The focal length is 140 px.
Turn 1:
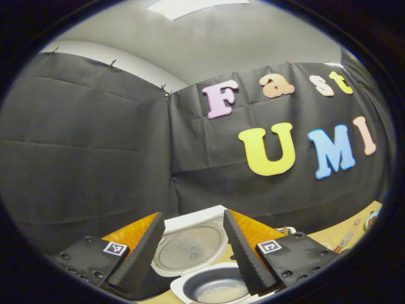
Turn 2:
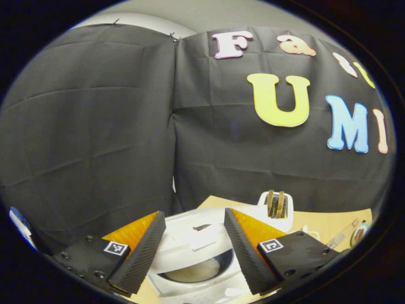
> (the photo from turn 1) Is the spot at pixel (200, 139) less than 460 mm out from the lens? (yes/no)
No.
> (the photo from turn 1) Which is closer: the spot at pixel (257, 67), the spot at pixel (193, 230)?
When the spot at pixel (257, 67) and the spot at pixel (193, 230) are compared by distance to the camera, the closer is the spot at pixel (193, 230).
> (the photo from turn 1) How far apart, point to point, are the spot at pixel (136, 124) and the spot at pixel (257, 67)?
Going straight from the spot at pixel (136, 124) to the spot at pixel (257, 67) covers 1146 mm.
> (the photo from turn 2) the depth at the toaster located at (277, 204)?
Looking through the camera, the toaster located at (277, 204) is about 368 mm away.
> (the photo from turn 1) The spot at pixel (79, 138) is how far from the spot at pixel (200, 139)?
The real-world distance between the spot at pixel (200, 139) and the spot at pixel (79, 138) is approximately 790 mm.
